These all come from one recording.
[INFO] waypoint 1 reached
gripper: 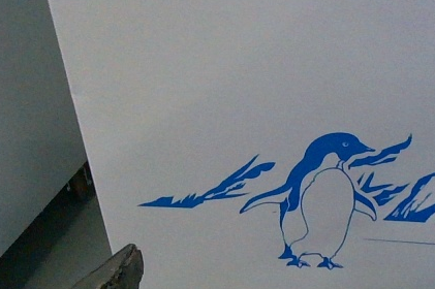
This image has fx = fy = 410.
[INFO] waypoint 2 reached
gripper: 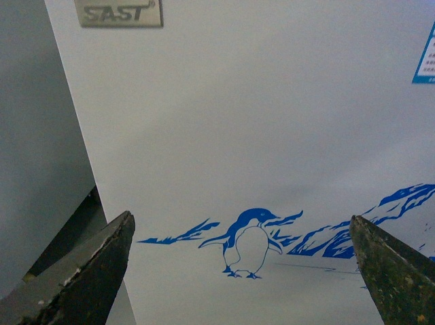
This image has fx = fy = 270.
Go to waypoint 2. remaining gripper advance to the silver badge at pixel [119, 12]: 16.9 cm.
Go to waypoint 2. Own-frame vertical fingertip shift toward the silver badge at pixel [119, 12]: Up.
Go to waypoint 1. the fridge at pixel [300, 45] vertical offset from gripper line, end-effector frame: Up by 1.6 cm.
